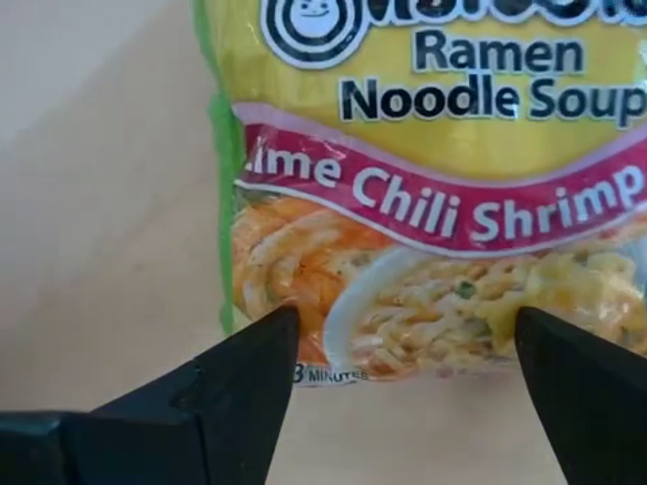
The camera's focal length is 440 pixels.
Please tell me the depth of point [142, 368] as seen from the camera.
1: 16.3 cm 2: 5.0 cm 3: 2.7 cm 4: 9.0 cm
1
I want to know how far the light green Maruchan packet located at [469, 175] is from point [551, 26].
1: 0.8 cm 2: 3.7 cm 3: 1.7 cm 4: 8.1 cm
2
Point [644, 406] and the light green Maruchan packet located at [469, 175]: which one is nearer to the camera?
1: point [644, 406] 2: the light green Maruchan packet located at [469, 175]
1
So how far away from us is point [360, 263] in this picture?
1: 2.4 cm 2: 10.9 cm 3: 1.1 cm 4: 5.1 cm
2
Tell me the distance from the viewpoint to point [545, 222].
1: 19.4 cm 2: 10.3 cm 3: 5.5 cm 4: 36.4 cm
2
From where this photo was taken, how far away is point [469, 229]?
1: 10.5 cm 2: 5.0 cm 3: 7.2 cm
1
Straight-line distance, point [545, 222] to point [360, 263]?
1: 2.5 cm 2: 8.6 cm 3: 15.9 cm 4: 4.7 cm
4
